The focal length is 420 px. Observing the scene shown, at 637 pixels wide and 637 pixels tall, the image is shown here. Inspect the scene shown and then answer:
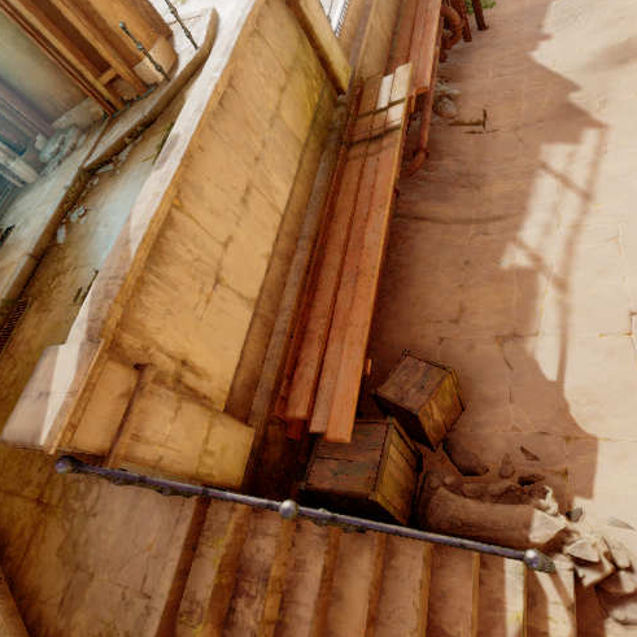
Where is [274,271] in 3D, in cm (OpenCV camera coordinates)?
(-41, -42, 396)

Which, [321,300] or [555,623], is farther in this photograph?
[321,300]

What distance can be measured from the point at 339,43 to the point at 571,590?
6035 millimetres

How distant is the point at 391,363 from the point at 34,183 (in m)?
8.92

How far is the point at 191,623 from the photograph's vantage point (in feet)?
8.59

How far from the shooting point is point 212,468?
9.75ft

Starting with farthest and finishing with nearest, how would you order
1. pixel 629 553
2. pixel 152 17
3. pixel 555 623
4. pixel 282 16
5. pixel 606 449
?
pixel 152 17
pixel 282 16
pixel 606 449
pixel 629 553
pixel 555 623

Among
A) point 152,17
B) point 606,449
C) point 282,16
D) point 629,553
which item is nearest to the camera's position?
point 629,553

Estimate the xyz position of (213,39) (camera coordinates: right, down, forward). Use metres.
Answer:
(-1.94, -5.18, 8.30)

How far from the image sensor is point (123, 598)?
2.84 meters

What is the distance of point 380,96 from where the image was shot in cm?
537

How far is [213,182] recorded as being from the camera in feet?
11.3

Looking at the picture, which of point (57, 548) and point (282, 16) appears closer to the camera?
point (57, 548)

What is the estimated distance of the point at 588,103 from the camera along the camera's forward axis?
21.4 feet

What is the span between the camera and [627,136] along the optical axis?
572cm

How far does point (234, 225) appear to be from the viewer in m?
3.59

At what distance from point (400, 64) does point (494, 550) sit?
662 centimetres

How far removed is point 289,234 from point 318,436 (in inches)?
78.6

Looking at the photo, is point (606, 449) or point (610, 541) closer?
point (610, 541)

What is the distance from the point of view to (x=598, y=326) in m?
4.03

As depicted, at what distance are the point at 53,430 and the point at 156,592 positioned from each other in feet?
4.69

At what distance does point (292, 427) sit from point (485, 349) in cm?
223

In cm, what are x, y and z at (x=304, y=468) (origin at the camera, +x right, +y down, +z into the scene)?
(-13, 139, 373)
